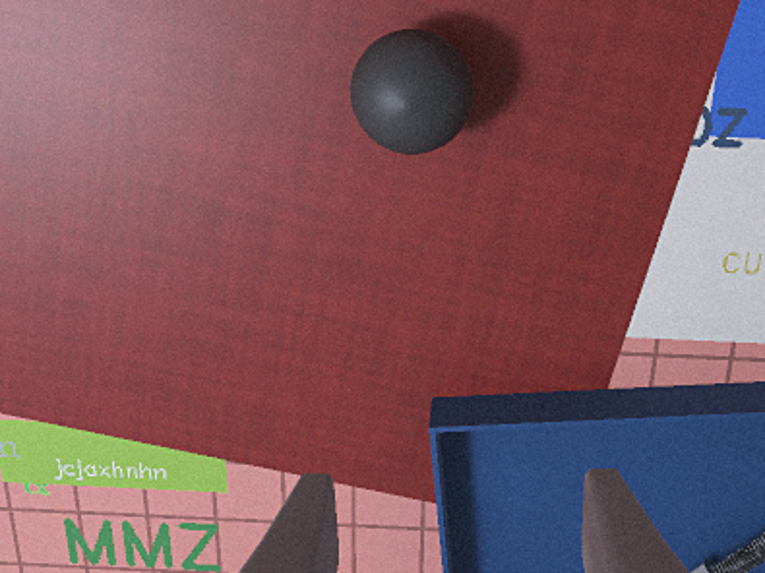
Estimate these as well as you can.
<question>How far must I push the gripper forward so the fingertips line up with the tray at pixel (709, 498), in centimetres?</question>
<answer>21.8 cm.</answer>
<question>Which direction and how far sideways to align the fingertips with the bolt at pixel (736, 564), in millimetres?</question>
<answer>115 mm to the right.</answer>
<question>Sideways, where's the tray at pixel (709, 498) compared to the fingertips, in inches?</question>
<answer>4.1 in to the right.</answer>
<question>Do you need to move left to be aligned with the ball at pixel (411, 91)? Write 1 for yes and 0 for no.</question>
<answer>1</answer>
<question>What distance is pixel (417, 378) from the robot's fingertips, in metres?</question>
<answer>0.252 m.</answer>
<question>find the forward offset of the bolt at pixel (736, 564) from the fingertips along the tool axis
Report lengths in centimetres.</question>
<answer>20.7 cm.</answer>
